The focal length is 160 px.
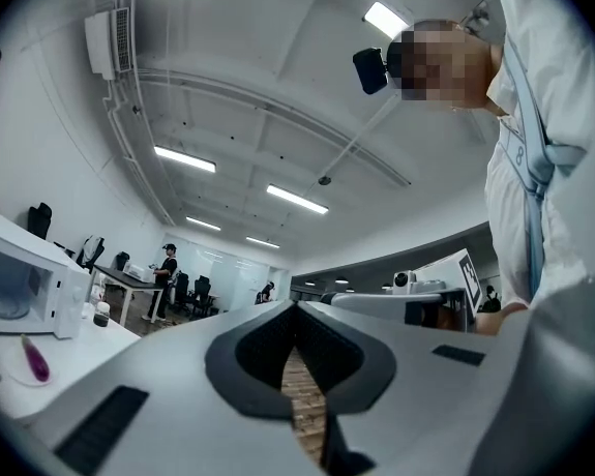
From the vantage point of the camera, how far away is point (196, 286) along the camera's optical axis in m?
3.603

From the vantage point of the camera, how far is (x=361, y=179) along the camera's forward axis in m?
2.884

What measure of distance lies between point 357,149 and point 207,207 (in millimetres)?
5154

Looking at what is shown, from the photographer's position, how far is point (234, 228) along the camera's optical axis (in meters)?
5.731

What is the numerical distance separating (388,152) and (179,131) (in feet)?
12.932

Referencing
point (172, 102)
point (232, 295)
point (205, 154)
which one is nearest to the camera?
point (172, 102)

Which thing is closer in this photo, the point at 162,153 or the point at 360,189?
the point at 162,153

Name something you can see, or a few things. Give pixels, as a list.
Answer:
- eggplant (33,360)

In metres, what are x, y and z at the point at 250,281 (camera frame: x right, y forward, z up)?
(-1.692, 5.507, -1.627)

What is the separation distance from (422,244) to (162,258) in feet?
23.552

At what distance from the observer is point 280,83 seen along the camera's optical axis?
4.590ft

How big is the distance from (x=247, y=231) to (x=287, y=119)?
15.271 ft

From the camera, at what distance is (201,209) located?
207.19 inches

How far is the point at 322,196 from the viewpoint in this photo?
11.975 feet

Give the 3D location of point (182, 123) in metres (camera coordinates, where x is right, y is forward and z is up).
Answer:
(-2.212, 2.119, 2.167)

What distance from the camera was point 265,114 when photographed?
190.9 cm

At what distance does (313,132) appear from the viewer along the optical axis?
1.990 metres

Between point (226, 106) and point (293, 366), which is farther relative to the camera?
point (293, 366)
